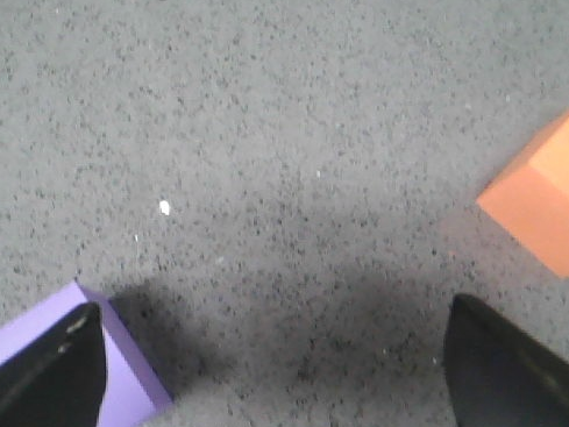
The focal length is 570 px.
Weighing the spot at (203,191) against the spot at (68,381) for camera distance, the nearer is the spot at (68,381).
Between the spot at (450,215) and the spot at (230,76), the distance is 144 mm.
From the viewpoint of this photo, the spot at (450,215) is 311 mm away.
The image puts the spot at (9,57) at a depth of 313 mm.
